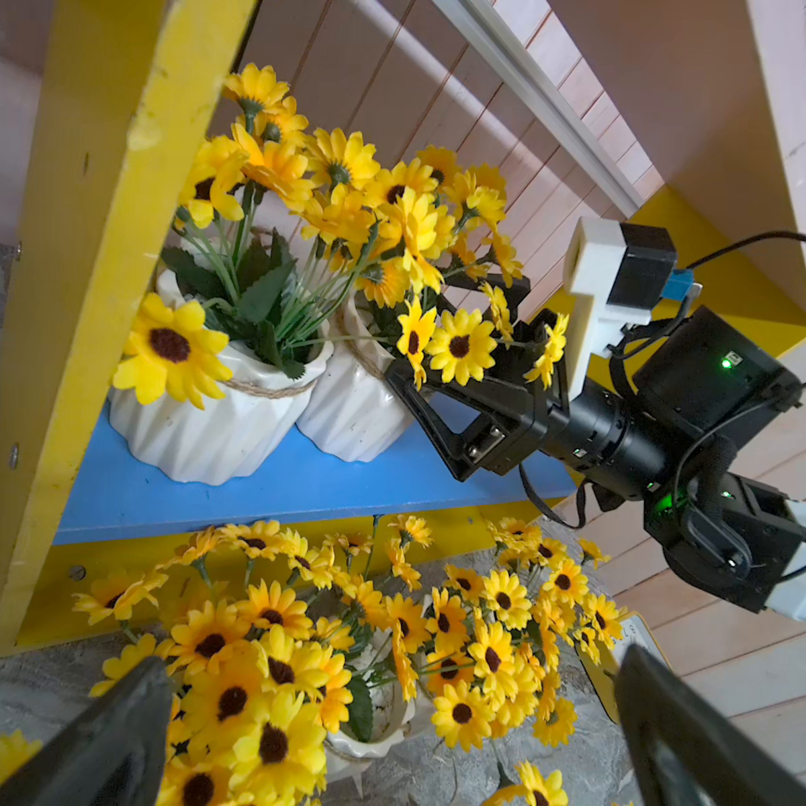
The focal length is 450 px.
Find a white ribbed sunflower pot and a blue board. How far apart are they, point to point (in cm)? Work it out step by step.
White ribbed sunflower pot: pixel (209, 446), depth ≈ 20.9 cm
Blue board: pixel (124, 502), depth ≈ 20.3 cm
Difference across the image ≈ 4.2 cm
Depth difference = 20.9 - 20.3 = 0.6 cm
Straight-line distance = √(difference across the image² + depth difference²) = √(4.2² + 0.6²) = 4.2 cm
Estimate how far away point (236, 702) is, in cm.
18.3
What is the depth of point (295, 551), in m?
0.238
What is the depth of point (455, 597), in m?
0.287
